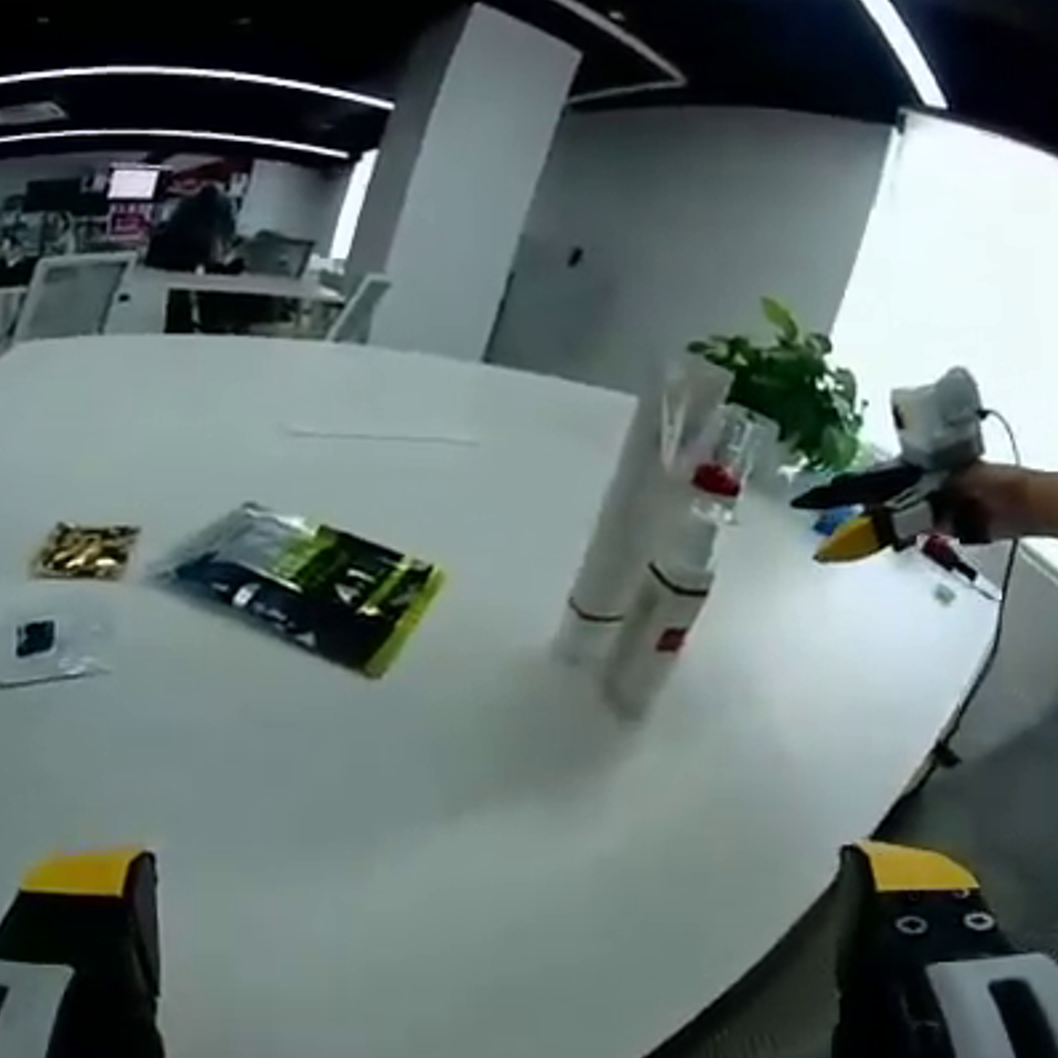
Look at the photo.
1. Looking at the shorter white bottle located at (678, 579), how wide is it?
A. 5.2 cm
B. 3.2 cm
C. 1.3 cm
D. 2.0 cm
B.
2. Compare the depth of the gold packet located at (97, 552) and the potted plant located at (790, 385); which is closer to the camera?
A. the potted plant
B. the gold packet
B.
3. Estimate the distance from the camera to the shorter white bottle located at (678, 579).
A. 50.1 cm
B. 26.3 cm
B.
